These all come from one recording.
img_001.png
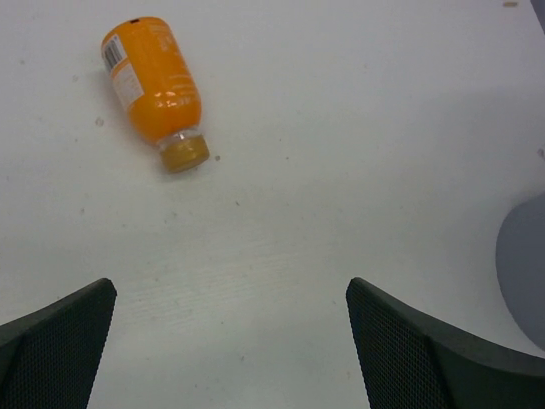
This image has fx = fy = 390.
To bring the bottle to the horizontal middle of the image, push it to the right.
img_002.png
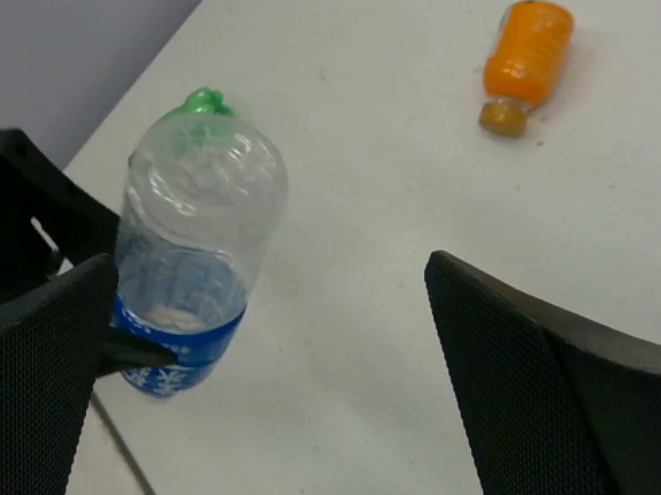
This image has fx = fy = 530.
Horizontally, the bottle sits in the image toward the right.
